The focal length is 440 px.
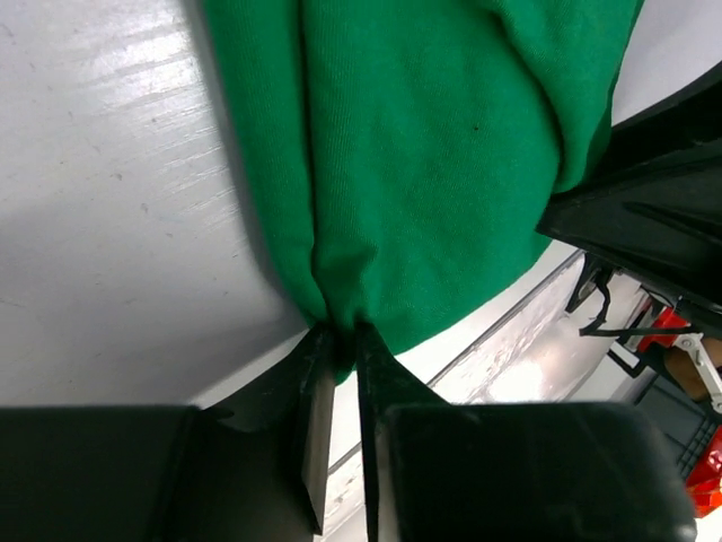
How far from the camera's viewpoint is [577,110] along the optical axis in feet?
0.483

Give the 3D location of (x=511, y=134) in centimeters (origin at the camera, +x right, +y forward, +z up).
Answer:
(4.8, 14.4, 4.7)

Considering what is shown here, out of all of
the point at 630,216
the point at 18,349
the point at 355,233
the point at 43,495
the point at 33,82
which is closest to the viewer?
the point at 43,495

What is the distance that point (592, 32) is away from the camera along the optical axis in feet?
0.444

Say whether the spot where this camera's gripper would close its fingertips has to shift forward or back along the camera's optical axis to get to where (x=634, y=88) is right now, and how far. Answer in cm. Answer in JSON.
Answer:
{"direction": "forward", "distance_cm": 9.7}

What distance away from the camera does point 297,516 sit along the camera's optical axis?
3.46 inches

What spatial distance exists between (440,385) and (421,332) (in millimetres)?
126

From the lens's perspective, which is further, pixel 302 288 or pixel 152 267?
pixel 302 288

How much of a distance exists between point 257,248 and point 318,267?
0.067ft

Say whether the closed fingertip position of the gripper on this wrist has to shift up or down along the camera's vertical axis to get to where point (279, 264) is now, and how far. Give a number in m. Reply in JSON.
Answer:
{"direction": "up", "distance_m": 0.020}

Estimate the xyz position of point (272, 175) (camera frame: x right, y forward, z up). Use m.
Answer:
(-0.022, 0.104, 0.024)

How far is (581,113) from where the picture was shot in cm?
14.9

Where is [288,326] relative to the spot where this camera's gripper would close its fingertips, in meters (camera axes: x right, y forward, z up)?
(-0.019, -0.004, 0.000)

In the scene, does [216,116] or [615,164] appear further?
[615,164]

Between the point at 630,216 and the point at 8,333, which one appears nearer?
the point at 8,333

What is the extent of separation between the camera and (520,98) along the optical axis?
5.47 inches

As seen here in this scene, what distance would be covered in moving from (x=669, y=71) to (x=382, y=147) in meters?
0.257

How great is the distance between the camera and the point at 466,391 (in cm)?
33.2

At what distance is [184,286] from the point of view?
4.23 inches

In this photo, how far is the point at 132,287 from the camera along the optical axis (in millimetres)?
98

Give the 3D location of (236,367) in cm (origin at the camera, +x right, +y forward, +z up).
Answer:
(-4.0, 13.8, -2.8)

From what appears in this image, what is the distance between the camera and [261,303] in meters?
0.130

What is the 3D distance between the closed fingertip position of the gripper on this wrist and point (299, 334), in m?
0.017

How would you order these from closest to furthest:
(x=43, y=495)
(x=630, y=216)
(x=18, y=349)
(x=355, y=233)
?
(x=43, y=495) → (x=18, y=349) → (x=355, y=233) → (x=630, y=216)

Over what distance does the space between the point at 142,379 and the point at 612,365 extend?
7.565 feet

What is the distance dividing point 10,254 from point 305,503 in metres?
0.076

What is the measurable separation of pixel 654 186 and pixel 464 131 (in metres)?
0.082
